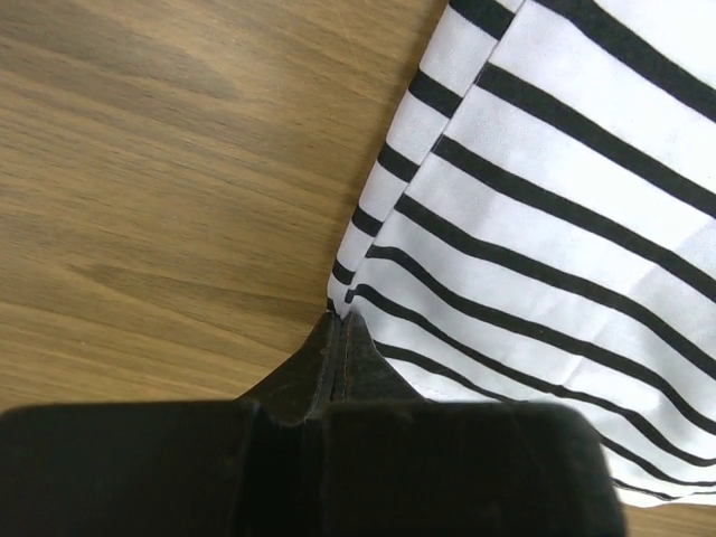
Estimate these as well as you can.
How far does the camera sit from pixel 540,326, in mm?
137 mm
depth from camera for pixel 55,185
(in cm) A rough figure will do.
12 cm
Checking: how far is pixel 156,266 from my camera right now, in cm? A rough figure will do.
14 cm
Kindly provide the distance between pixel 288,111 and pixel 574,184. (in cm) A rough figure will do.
7 cm
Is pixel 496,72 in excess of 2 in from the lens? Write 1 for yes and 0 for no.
1
